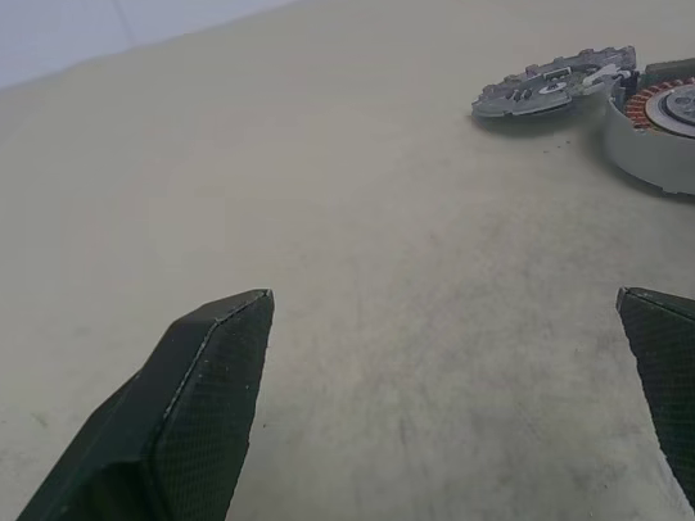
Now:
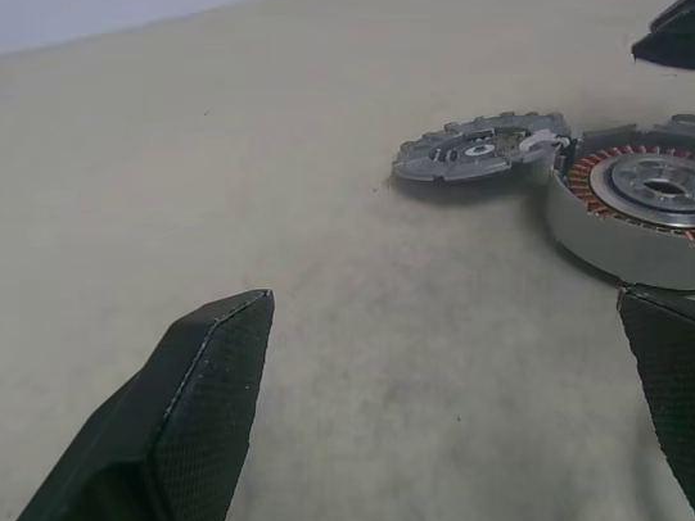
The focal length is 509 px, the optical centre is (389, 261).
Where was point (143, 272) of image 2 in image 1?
[312, 248]
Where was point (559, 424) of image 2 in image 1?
out of view
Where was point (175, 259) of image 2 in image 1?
[340, 235]
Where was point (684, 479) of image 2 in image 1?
on the gripper
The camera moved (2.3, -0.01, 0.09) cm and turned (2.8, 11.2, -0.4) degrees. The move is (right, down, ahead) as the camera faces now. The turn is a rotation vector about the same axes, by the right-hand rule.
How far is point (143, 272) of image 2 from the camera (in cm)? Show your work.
Same point in image 1: (312, 248)
Lens distortion: small
Without the rotation = (312, 248) rotated by (-2.8, -11.2, 0.4) degrees = (206, 272)
Shift in x = 206 − 143 = 63 px
Pixels from centre = 206 − 389 = -183 px
Depth = (focal length × move right − pixels from centre × move ahead) ÷ shift = (509 × 2.3 − (-183) × 0.09) ÷ 63 = (1170.7 − (-16.47)) ÷ 63 = 1187.17 ÷ 63 = 18.8 cm
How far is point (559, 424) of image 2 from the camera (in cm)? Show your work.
Same point in image 1: out of view, so can't triangulate
Estimated depth ≈ 12.5 cm
